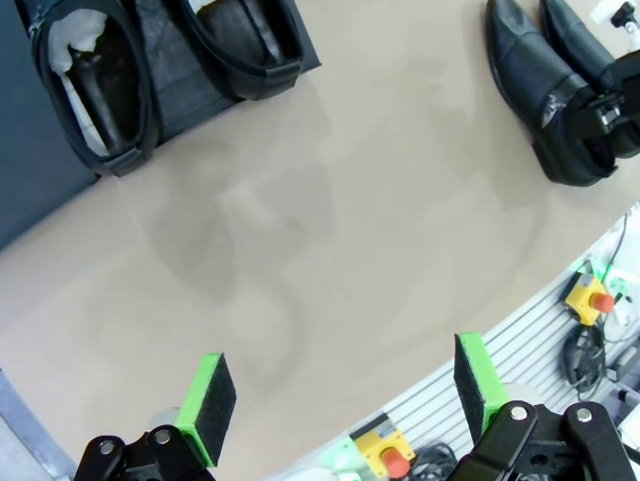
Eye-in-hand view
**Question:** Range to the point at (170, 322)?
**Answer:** 16.1 inches, roughly.

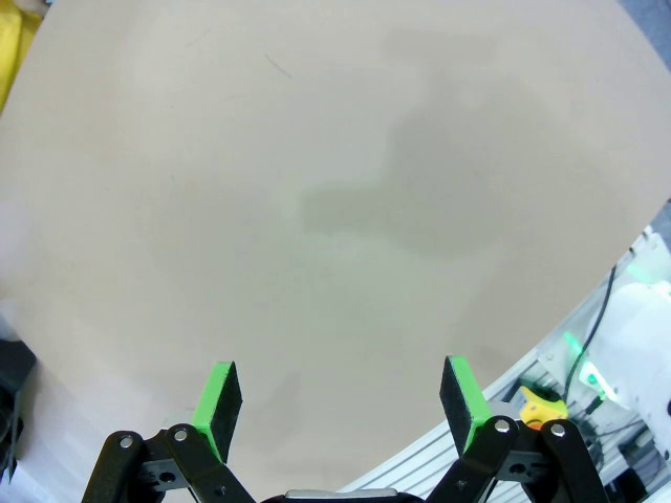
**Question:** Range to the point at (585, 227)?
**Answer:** 10.5 inches, roughly.

